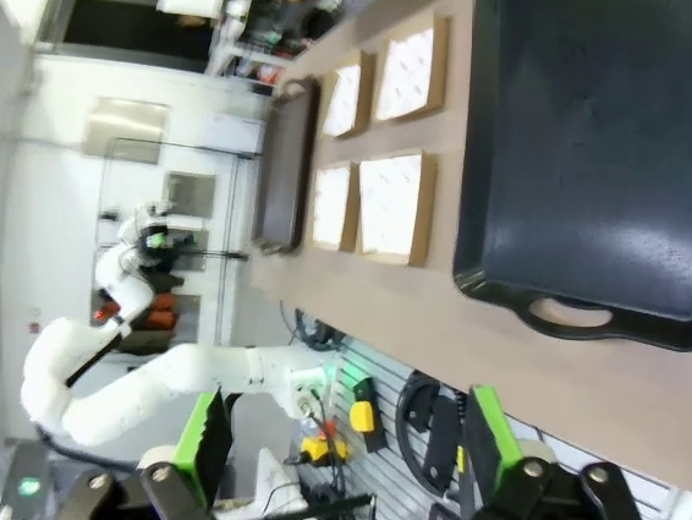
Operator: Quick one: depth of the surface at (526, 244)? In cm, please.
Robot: 40.8 centimeters.
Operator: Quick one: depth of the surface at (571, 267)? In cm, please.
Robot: 36.1 centimeters.
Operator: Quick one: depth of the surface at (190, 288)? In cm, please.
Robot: 406.3 centimeters.
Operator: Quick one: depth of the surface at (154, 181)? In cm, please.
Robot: 378.2 centimeters.
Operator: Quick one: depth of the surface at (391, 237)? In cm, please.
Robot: 59.5 centimeters.
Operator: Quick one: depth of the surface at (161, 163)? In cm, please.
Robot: 380.2 centimeters.
